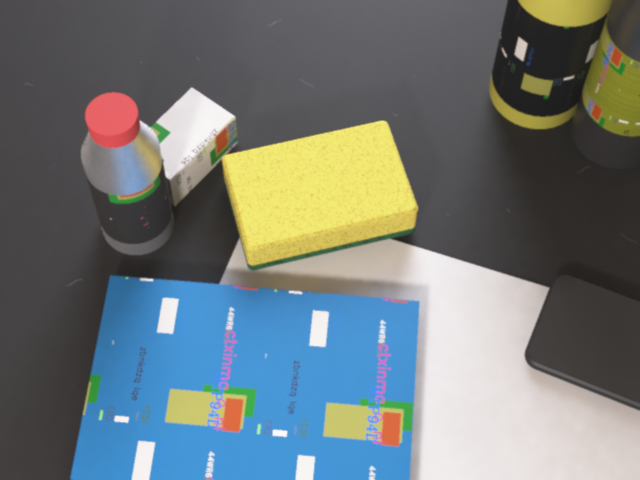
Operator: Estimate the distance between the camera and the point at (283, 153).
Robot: 798 millimeters
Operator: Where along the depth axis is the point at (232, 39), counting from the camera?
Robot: 884 millimeters
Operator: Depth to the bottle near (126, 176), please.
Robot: 717 millimeters
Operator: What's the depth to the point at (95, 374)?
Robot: 740 millimeters
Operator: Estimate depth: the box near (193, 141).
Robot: 801 millimeters
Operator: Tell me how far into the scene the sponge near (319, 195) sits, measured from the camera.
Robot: 783 millimeters
